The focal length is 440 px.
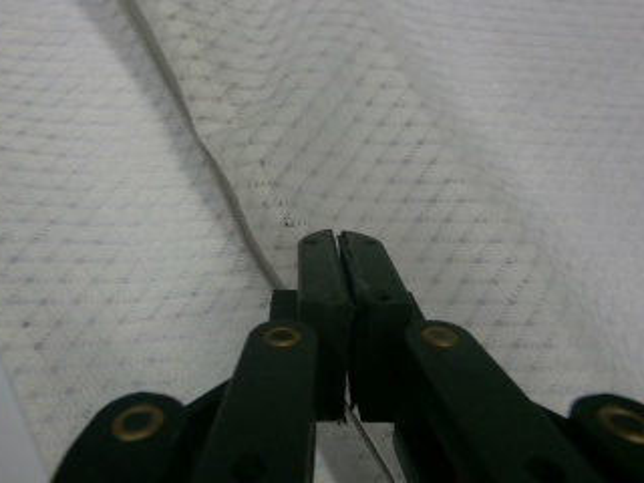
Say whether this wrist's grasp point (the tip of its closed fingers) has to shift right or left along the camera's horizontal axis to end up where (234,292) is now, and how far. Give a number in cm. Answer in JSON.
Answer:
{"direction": "left", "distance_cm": 2.6}

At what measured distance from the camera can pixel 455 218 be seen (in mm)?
147

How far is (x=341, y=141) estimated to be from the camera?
0.149 meters

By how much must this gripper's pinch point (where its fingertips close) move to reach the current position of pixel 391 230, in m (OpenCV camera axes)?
(0.018, -0.010, 0.022)

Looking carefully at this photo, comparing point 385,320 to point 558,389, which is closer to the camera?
point 385,320

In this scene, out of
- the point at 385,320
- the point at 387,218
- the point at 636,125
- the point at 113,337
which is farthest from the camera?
the point at 636,125

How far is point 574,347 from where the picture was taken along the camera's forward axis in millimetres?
141

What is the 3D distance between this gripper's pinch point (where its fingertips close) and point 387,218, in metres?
0.032

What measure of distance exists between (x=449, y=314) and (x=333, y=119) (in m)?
0.075

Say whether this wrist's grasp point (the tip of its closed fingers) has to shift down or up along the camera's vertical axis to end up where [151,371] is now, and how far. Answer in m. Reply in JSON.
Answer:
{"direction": "down", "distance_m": 0.024}

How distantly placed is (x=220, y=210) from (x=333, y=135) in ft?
0.159

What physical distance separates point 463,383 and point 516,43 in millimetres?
159

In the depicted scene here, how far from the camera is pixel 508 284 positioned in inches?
5.67

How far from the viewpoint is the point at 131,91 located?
0.478 ft

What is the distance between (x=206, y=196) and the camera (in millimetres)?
128

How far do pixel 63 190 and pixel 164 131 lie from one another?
0.036 m

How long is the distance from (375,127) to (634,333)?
4.33 inches

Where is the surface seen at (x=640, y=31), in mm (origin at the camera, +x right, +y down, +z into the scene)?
(130, -86, 184)

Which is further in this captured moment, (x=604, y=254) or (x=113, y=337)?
(x=604, y=254)

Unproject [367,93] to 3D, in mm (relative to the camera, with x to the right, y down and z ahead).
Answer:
(16, -51, 152)

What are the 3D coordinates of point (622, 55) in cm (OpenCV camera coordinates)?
(12.0, -7.5, 18.0)

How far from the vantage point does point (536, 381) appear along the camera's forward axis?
0.393 feet

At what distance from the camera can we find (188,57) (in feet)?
0.460

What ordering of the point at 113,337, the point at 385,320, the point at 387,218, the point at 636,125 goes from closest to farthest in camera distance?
the point at 385,320 → the point at 113,337 → the point at 387,218 → the point at 636,125

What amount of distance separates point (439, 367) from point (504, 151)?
0.119 m

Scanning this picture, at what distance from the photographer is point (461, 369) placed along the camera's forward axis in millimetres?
65

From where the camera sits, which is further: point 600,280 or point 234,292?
point 600,280
